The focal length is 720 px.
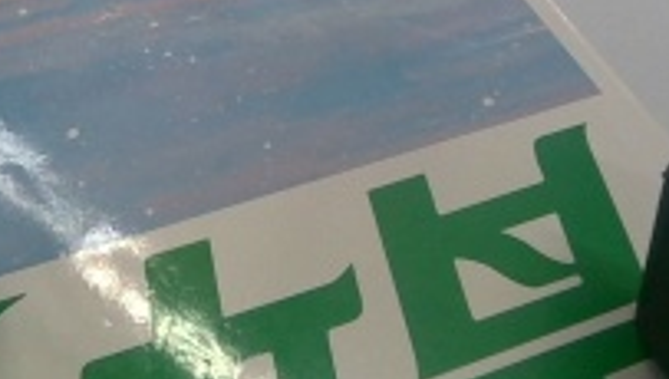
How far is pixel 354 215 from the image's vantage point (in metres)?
0.105

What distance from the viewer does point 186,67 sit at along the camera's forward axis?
11.6 centimetres

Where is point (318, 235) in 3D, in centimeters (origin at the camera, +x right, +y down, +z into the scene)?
(-0.3, 0.6, 10.3)

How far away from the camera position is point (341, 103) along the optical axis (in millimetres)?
116

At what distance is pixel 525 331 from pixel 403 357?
17mm

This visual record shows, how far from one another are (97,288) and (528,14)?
0.087m

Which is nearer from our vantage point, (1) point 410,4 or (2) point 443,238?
(2) point 443,238

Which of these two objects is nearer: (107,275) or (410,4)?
(107,275)

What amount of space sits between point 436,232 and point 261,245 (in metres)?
0.025

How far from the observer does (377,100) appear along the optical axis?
0.117 meters

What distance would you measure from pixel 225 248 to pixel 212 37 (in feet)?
0.131

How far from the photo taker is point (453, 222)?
0.107m

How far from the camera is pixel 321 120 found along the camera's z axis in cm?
11.3

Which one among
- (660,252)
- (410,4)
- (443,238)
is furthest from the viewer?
(410,4)

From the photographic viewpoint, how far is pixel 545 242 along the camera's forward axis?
0.351 feet

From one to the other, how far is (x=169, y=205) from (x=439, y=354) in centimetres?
4.2

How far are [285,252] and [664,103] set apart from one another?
0.286 ft

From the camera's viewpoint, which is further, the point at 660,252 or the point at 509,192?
the point at 509,192

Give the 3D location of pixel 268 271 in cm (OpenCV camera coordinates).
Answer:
(-0.9, 1.1, 9.9)

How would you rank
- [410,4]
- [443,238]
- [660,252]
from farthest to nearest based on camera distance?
[410,4] → [443,238] → [660,252]

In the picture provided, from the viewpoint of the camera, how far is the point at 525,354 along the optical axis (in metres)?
0.098

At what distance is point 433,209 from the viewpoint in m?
0.108

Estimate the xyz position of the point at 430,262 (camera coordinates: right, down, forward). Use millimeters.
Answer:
(13, 10, 103)
